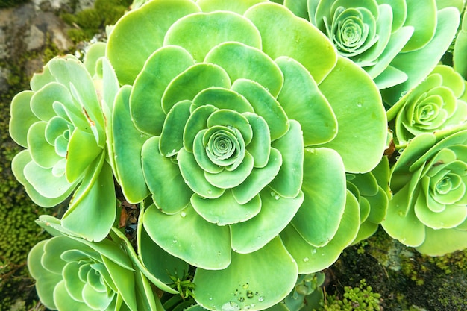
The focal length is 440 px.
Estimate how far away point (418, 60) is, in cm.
39.2
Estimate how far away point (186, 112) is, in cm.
30.5
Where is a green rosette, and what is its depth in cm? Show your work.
Location: (68, 143)
Edges: (54, 58), (81, 236)
Span in pixels = √((81 - 54)² + (236 - 58)²) = 180 px
True span ≈ 14.1 cm
Depth = focal length · true span / span in pixels = 440 · 14.1 / 180 = 34.5 cm
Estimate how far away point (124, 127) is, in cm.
29.6
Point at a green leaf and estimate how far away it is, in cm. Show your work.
Location: (128, 150)
Edges: (121, 89), (134, 202)
Span in pixels = √((134 - 121)² + (202 - 89)²) = 114 px
True span ≈ 7.7 cm
Depth = focal length · true span / span in pixels = 440 · 7.7 / 114 = 29.7 cm
